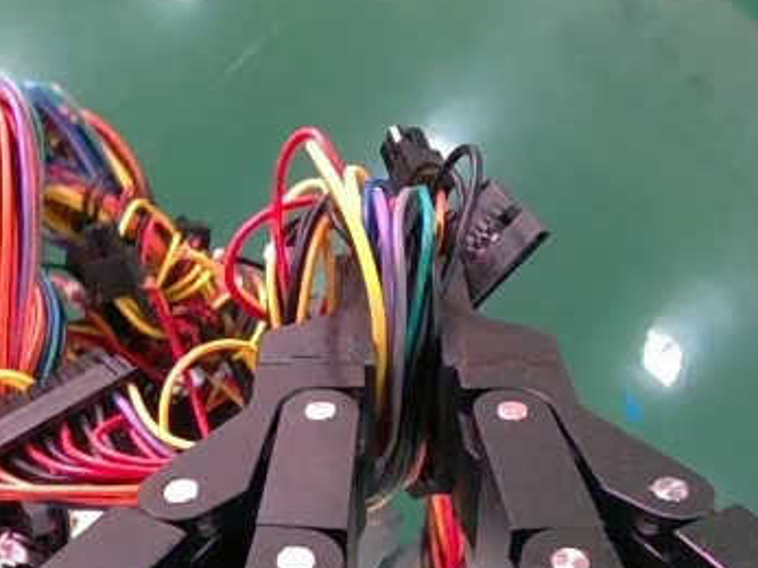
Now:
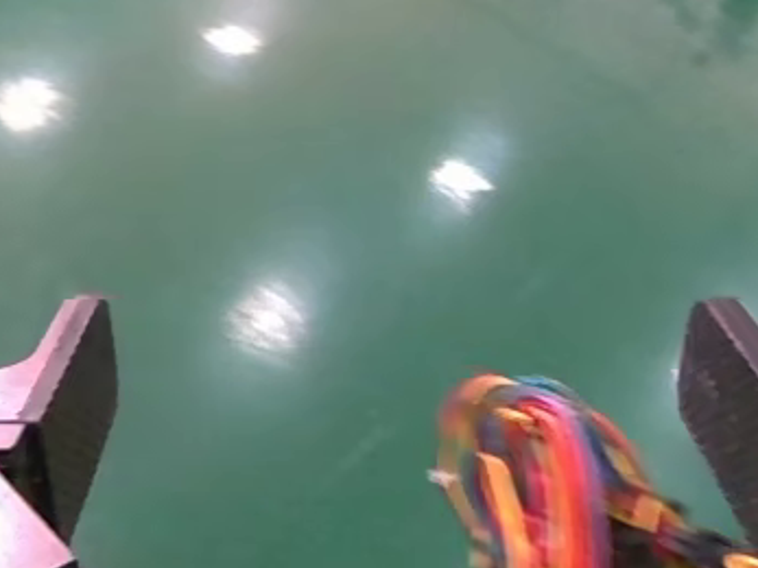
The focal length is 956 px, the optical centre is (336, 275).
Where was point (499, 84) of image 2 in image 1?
out of view
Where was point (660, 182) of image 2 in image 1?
out of view
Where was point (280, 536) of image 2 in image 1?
out of view
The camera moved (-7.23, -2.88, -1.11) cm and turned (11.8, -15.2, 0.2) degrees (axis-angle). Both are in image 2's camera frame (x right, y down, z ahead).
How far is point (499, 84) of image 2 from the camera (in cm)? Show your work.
In image 1: out of view, so can't triangulate
Depth ≈ 280.7 cm
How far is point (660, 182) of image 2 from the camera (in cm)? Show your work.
In image 1: out of view, so can't triangulate
Depth ≈ 266.5 cm
